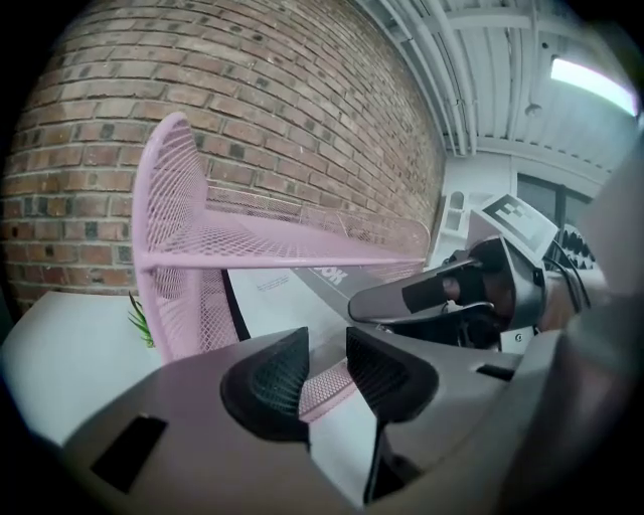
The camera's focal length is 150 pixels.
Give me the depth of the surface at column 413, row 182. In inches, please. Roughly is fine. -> ~42 in
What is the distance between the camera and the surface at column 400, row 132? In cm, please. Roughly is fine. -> ~77 cm
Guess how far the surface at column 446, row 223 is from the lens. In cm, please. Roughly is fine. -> ~171 cm
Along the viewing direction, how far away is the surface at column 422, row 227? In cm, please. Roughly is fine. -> ~17 cm
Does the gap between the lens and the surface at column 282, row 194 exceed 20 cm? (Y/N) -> Y
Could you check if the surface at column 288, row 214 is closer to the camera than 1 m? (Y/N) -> Y
